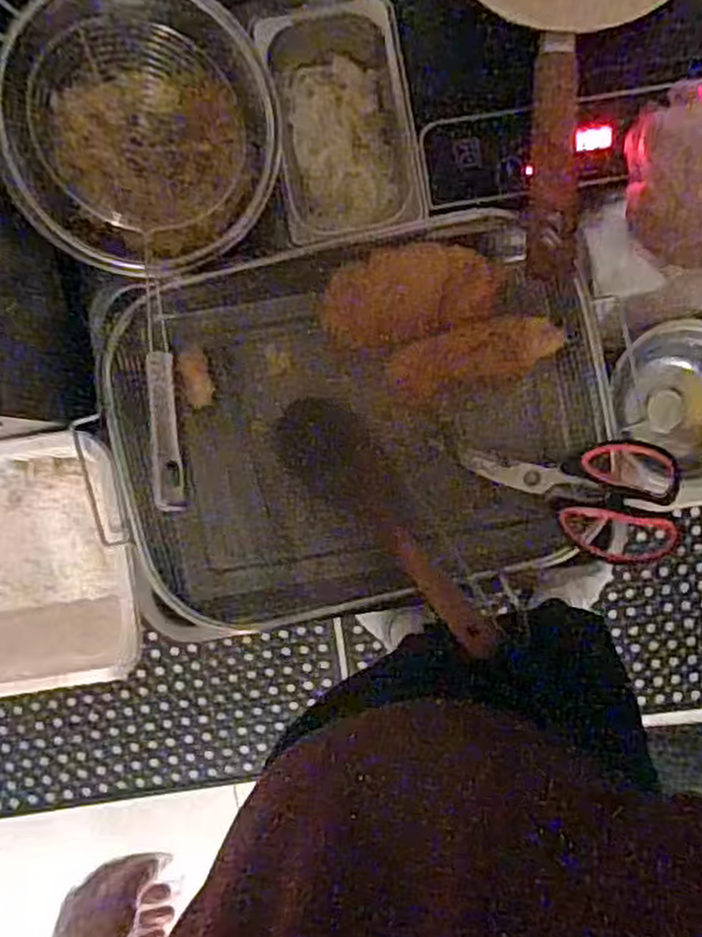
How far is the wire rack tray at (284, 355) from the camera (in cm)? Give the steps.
Endpoints: (105, 435), (610, 435)
True size ≈ 40.5 cm
Apparent size = 610 − 105 = 505 px
Focal length ≈ 780 px
Depth = focal length × true size ÷ apparent size = 780 × 40.5 ÷ 505 = 62.6 cm
